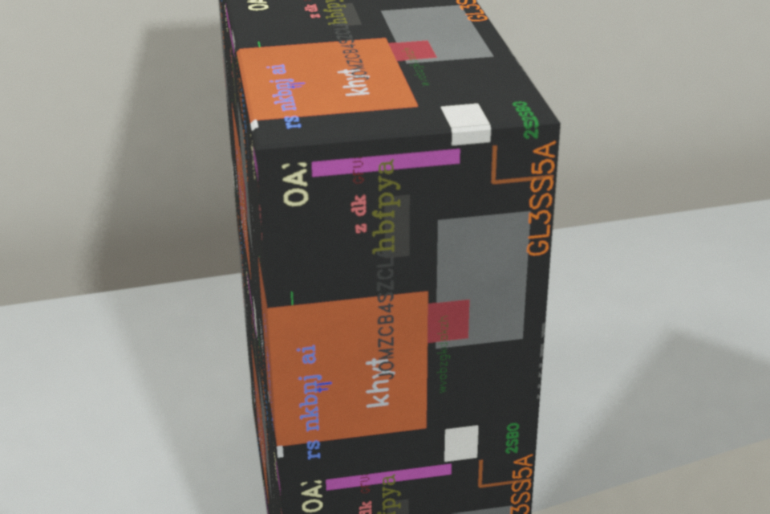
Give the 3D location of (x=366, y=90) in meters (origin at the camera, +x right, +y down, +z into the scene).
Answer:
(-0.004, -0.039, 0.287)

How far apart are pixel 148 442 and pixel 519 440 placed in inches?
8.35

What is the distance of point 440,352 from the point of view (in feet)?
0.99

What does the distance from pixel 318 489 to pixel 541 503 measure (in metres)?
0.16

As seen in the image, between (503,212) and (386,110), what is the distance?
0.04 metres

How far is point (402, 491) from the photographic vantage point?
1.059 feet

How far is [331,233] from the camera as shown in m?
0.28

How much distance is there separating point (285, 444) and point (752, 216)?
0.40m

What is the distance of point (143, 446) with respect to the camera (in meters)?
0.48

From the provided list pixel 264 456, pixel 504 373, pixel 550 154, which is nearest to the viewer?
pixel 550 154

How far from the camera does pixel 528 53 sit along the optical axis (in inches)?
24.15

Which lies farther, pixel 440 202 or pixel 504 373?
pixel 504 373

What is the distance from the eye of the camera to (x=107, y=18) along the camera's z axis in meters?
0.55

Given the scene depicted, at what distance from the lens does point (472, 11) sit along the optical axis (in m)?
0.33

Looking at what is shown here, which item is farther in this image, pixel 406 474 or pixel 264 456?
pixel 264 456

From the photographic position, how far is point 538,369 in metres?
0.31

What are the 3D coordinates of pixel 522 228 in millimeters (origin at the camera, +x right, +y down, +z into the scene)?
(32, -7, 286)

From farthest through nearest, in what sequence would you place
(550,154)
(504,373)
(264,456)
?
1. (264,456)
2. (504,373)
3. (550,154)

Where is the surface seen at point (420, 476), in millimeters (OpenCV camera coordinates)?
(9, 57, 321)

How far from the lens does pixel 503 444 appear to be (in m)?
0.32

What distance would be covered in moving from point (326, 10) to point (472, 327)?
0.318ft
